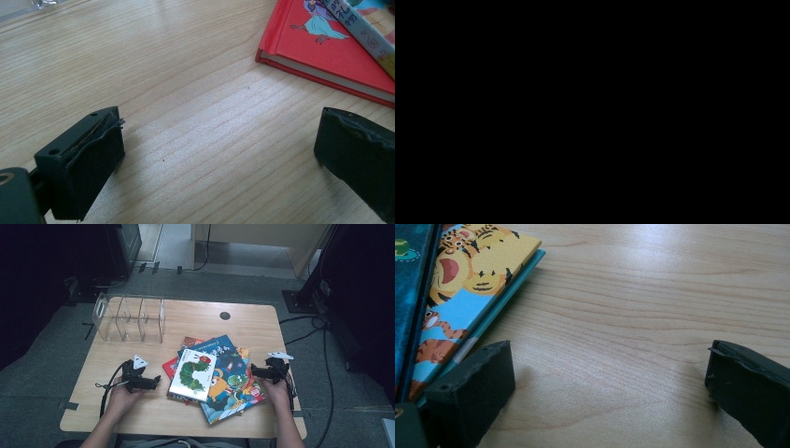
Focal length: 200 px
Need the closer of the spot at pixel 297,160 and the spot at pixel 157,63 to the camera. The spot at pixel 297,160.
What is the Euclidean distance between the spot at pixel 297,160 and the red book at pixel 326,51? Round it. 2 inches.
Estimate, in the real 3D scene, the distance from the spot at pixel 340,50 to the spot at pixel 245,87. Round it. 2 inches.
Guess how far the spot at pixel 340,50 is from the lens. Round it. 4 inches.
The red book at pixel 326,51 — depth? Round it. 4 inches.
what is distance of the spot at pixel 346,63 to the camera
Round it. 4 inches.
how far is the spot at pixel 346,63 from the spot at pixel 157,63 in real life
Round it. 4 inches.
